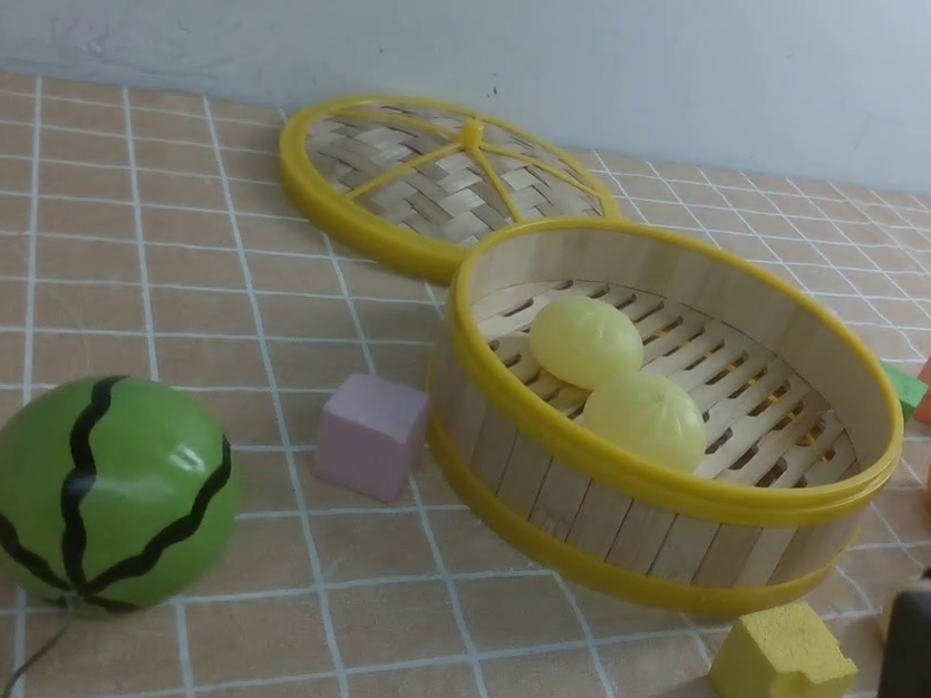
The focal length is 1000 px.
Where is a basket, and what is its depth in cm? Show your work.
Pixel: (670, 491)
Endpoints: (447, 314), (856, 518)
Size in pixels = √((856 - 447)² + (518 - 314)²) = 457 px
Physical size ≈ 19.0 cm
Depth = focal length × physical size / size in pixels = 1000 × 19.0 / 457 = 41.6 cm
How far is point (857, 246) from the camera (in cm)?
79.3
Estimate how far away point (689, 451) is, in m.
0.42
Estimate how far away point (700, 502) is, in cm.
38.0
